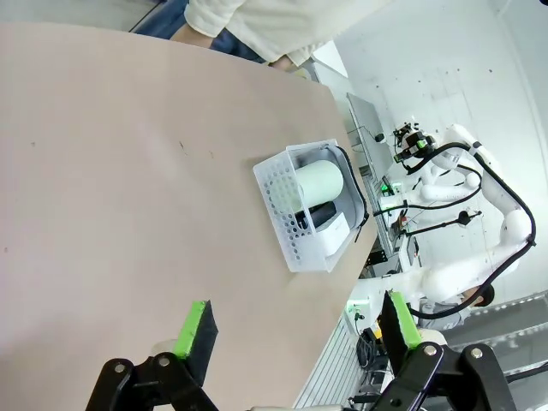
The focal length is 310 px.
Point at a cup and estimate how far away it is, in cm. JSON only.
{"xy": [318, 180], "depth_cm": 54.7}
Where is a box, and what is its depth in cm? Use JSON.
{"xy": [336, 234], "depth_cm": 57.1}
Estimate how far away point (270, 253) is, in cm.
49.1
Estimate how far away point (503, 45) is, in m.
2.29
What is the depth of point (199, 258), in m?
0.36
